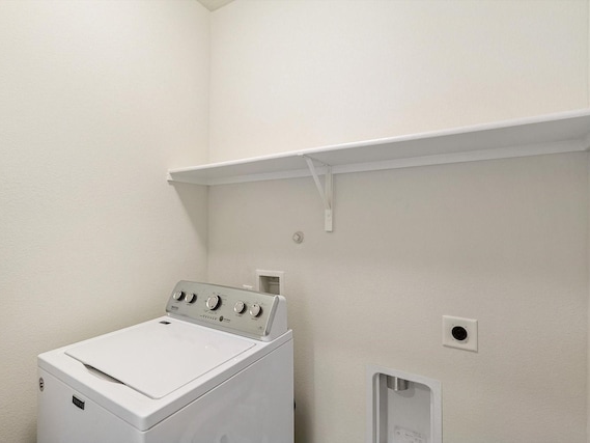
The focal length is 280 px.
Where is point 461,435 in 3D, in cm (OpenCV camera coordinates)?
(67, 86, 109)

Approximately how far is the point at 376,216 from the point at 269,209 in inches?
24.6

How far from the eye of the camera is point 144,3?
1.52 meters

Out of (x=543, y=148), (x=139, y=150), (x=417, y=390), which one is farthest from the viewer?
(x=139, y=150)

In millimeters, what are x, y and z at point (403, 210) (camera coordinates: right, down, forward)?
(494, -52, 1228)

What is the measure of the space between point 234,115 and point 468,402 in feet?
6.17

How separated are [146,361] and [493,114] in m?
1.56

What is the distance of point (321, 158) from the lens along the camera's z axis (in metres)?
1.25

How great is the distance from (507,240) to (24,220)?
1.87 meters

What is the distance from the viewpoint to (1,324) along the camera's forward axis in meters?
1.06

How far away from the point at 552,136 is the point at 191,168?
60.6 inches

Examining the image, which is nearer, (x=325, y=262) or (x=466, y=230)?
(x=466, y=230)

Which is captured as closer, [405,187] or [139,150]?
[405,187]

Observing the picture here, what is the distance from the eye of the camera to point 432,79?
1168 mm

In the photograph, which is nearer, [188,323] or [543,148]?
[543,148]

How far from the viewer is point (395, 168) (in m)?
1.24

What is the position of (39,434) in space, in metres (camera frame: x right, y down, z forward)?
(-0.91, 0.76, 1.03)

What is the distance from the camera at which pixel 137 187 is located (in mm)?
1467

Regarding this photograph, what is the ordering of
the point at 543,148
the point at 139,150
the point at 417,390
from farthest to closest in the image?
the point at 139,150 > the point at 417,390 > the point at 543,148

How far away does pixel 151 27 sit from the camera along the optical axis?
1.55 meters

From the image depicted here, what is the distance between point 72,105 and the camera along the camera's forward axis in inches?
48.9

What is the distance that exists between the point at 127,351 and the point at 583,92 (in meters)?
1.86

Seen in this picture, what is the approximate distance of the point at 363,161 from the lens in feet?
4.22
